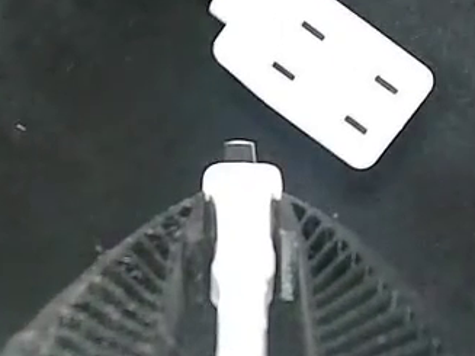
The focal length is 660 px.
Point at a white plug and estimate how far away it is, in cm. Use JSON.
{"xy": [321, 67], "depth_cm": 15.7}
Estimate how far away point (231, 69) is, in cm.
15.9
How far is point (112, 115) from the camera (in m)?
0.178
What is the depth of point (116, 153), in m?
0.180
